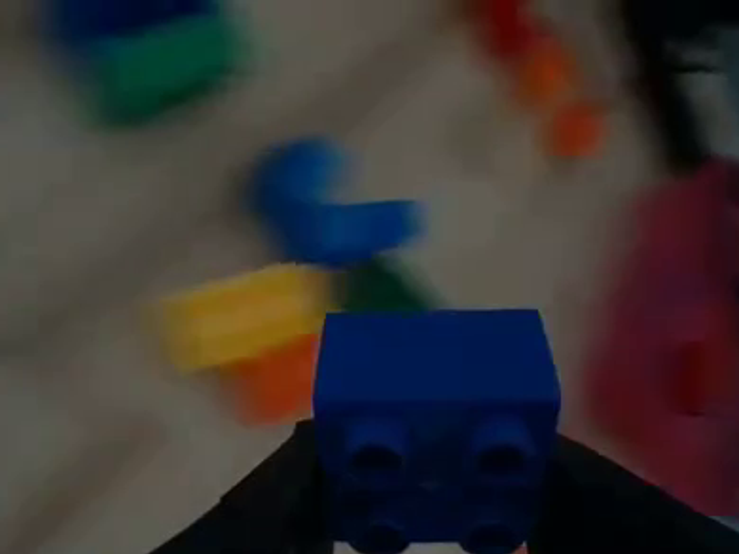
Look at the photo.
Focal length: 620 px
(1) Viewed upside down, would the plastic brick at <436, 391> look higher in the photo than the green block at <378, 287>?
(A) no (B) yes
Solution: (B) yes
(2) If the image were displayed upside down on a monitor, which of the green block at <378, 287> or the plastic brick at <436, 391> would a viewer see further up the screen?
(A) the green block (B) the plastic brick
Solution: (B) the plastic brick
(3) After rotating the image a quarter turn to the left, would the yellow brick at <234, 319> sit below or above the green block at <378, 287>?
(A) above (B) below
Solution: (B) below
(4) Would moving the green block at <378, 287> a bit to the right, as the camera sees it, bring it sideways closer to the yellow brick at <234, 319>?
(A) no (B) yes
Solution: (A) no
(5) Which statement about distance from the camera is true: the yellow brick at <234, 319> is nearer or the plastic brick at <436, 391> is nearer?
(A) the plastic brick is nearer (B) the yellow brick is nearer
Solution: (A) the plastic brick is nearer
